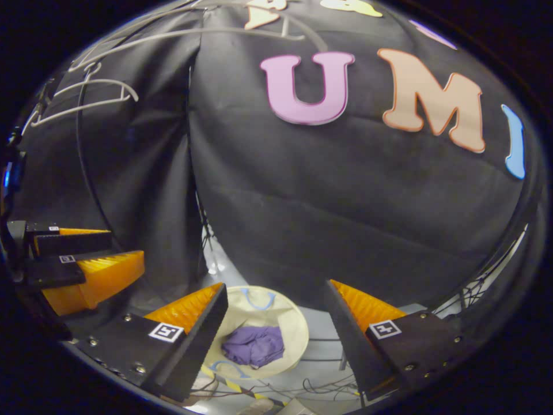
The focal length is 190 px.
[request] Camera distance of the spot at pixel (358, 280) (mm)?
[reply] 633 mm
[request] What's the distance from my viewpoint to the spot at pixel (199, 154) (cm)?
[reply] 66.5 cm
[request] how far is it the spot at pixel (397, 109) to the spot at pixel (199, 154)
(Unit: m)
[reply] 0.704 m
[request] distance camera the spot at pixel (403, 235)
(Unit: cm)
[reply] 48.0 cm
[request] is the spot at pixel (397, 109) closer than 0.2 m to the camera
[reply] No
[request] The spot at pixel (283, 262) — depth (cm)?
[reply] 73.0 cm
